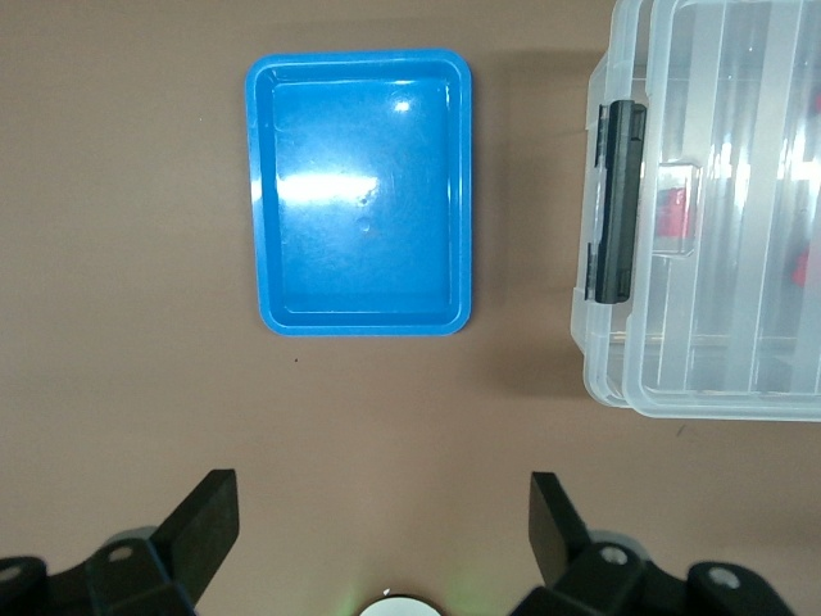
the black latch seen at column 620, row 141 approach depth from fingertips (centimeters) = 29.0
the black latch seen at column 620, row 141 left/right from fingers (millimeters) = 191 right
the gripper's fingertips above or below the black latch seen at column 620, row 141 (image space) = below
